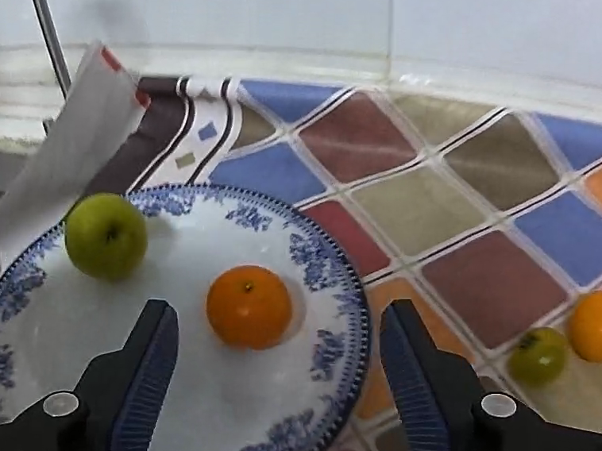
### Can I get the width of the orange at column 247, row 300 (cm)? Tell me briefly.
Roughly 4.1 centimetres.

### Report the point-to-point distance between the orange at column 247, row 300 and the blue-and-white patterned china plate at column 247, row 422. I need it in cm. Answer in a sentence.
My estimate is 5.7 centimetres.

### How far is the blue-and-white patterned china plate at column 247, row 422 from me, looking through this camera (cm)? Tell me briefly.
About 20.1 centimetres from the camera.

